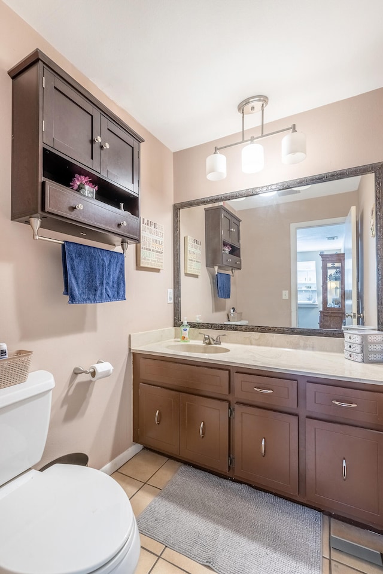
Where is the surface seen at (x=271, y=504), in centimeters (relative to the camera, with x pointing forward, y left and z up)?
(147, -44, -120)

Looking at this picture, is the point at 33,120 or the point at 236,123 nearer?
the point at 33,120

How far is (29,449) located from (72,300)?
66 cm

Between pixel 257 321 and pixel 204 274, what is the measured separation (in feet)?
1.92

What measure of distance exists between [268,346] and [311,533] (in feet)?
3.29

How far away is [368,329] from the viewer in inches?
62.0

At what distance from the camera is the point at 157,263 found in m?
2.14

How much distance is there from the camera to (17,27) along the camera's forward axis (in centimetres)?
125

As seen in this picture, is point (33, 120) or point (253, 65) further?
point (253, 65)

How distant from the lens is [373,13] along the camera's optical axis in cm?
124

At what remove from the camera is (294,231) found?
1896mm

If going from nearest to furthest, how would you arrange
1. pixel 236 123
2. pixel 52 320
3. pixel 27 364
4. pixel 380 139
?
pixel 27 364
pixel 52 320
pixel 380 139
pixel 236 123

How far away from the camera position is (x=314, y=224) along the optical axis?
5.99ft

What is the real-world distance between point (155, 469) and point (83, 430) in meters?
0.58

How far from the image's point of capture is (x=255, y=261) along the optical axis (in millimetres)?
2021

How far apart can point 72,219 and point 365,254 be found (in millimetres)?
1707

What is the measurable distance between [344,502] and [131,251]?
185 centimetres

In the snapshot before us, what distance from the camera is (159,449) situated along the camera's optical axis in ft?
6.00

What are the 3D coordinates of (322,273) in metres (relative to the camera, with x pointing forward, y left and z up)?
(1.79, -0.87, 0.09)

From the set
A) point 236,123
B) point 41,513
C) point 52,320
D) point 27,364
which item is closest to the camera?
point 41,513

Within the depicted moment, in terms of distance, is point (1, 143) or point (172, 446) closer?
point (1, 143)

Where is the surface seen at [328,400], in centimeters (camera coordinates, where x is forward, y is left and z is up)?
(132, -68, -56)

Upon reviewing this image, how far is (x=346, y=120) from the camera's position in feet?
5.73
